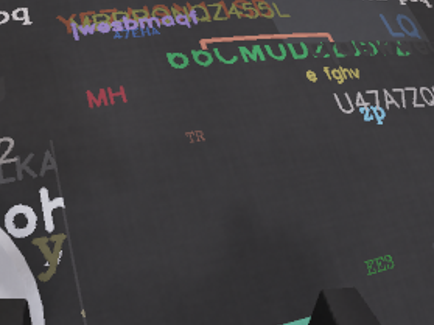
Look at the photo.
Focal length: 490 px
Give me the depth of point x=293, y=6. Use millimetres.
220 mm

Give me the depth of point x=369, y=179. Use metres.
0.186 m

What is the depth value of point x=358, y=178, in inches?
7.3 in

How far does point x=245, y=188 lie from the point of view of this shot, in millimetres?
170 mm

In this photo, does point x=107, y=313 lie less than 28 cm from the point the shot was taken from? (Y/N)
Y

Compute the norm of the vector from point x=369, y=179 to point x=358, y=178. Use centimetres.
0.5 cm

